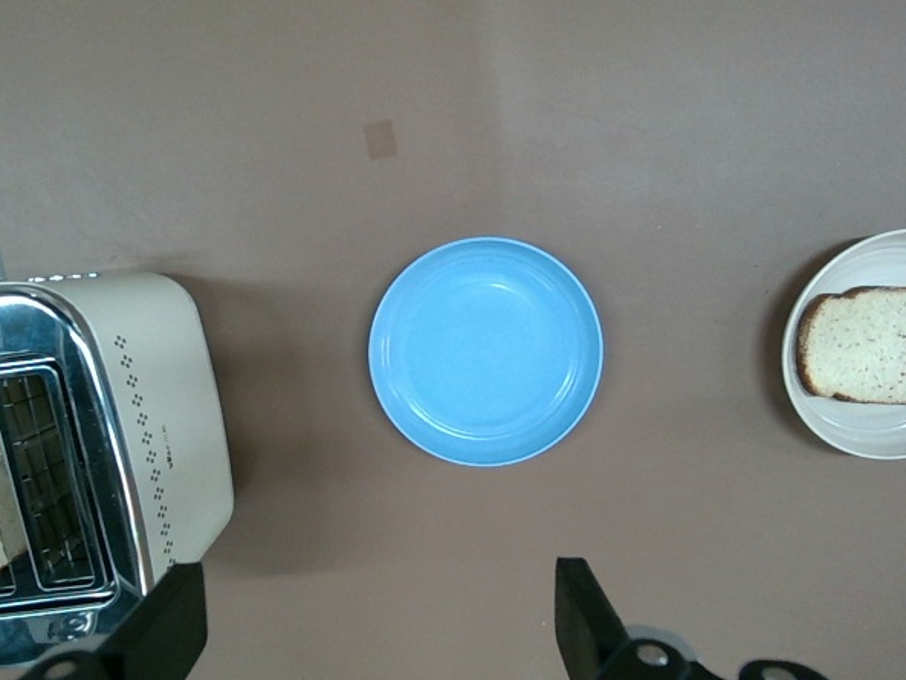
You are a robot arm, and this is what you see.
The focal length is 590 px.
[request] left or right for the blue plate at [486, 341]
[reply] right
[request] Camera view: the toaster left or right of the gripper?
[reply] left
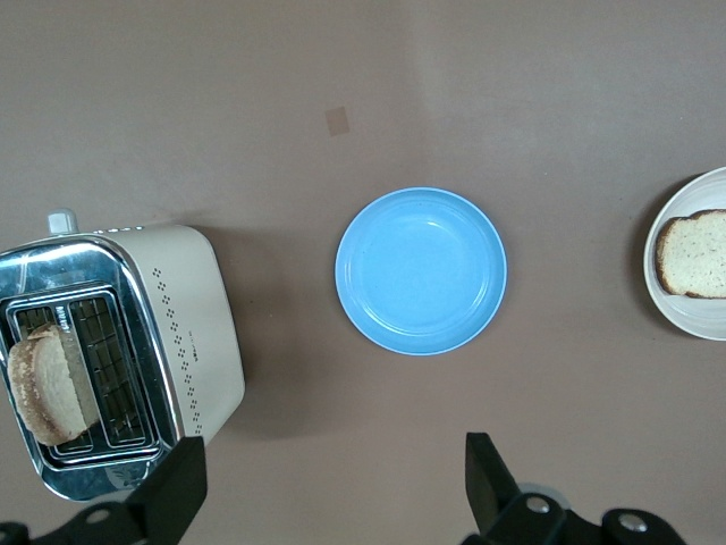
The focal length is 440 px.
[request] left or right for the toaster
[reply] left
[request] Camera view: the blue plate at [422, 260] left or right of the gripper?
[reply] right
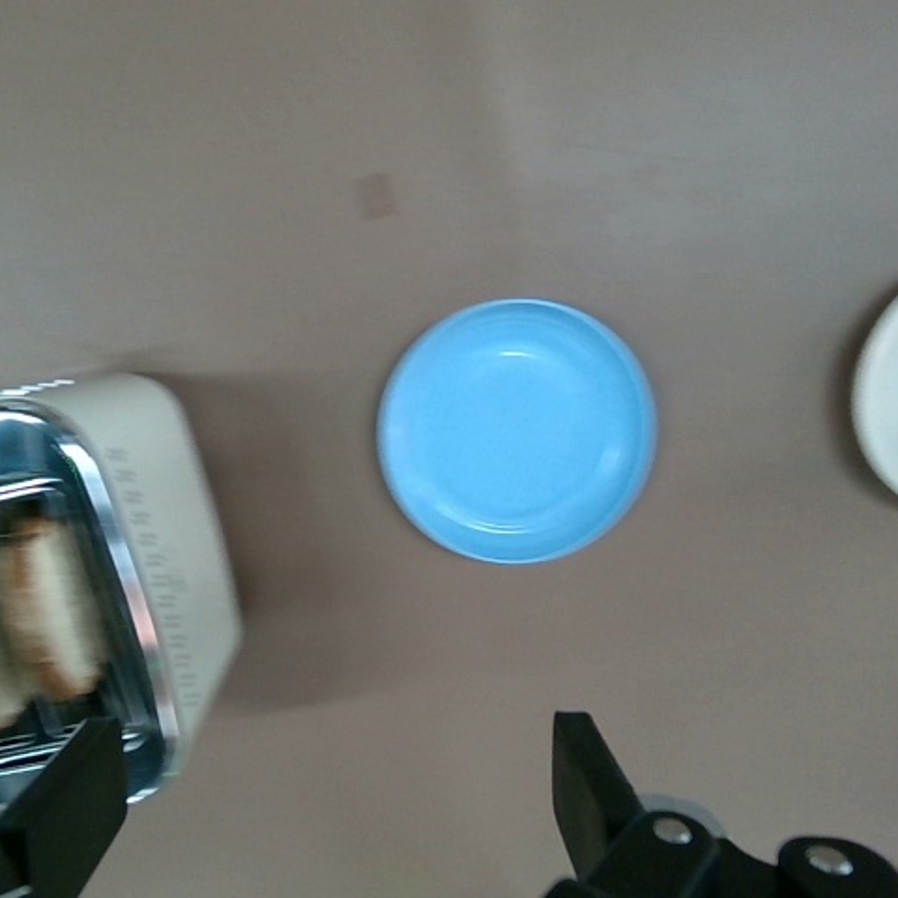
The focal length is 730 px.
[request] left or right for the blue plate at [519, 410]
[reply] right
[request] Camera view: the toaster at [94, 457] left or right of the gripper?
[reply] left
